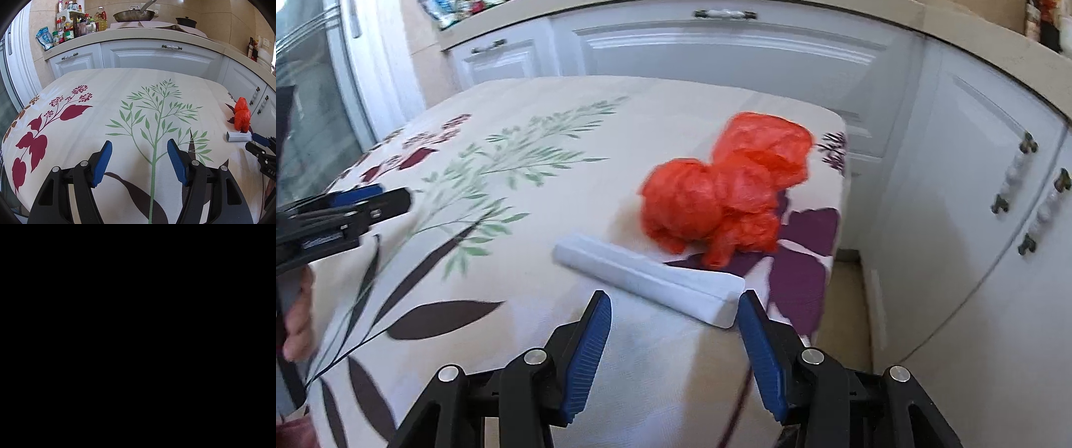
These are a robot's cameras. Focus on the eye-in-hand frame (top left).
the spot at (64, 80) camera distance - 0.37 m
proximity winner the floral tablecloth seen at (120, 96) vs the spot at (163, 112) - The spot at (163, 112)
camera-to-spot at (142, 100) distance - 0.23 m
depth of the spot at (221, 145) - 0.14 m
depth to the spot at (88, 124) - 0.18 m
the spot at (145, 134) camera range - 0.17 m
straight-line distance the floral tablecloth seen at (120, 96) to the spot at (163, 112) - 0.11 m
